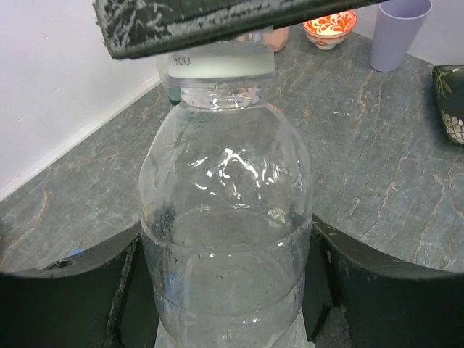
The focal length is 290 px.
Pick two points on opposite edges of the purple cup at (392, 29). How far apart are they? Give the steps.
Physical size ~ 7.9 cm
Edges: (376, 20), (413, 40)
Size in pixels = sqrt((413 - 376)**2 + (40 - 20)**2) = 42 px
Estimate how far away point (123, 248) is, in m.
0.089
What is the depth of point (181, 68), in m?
0.079
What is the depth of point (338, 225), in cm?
45.6
